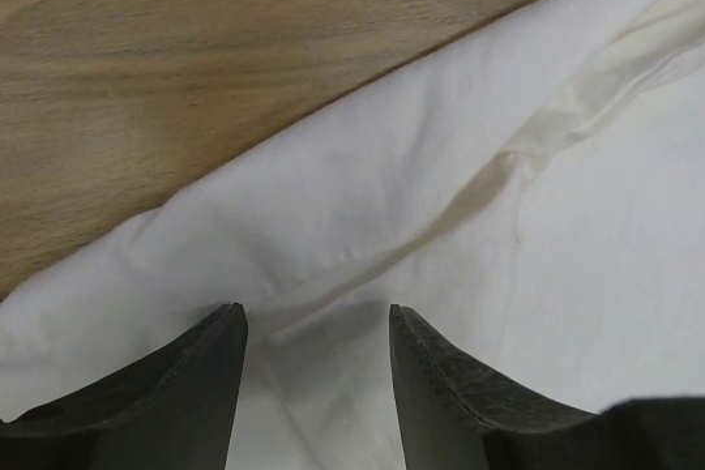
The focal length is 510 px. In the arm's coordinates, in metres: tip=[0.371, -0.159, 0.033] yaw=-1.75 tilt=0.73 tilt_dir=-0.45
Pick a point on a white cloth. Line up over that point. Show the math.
White cloth: at (537, 186)
Where the gripper would land: (307, 301)
Error right in the picture ≈ 0.080 m
Error up in the picture ≈ 0.035 m
Picture right, in the arm's axes = (cos(yaw), sin(yaw)) = (cos(-1.75), sin(-1.75)) = (-0.178, -0.984)
Picture up, in the arm's axes = (-sin(yaw), cos(yaw)) = (0.984, -0.178)
Move = error right × picture right + error up × picture up = 0.080 × (-0.178, -0.984) + 0.035 × (0.984, -0.178) = (0.020, -0.085) m
New position = tip + move = (0.371, -0.159) + (0.020, -0.085) = (0.391, -0.244) m
Distance to move = √(0.020² + (-0.085)²) = 0.087 m
Lined up before moving (within 0.02 m)? 0.087 ≥ 0.02, so no
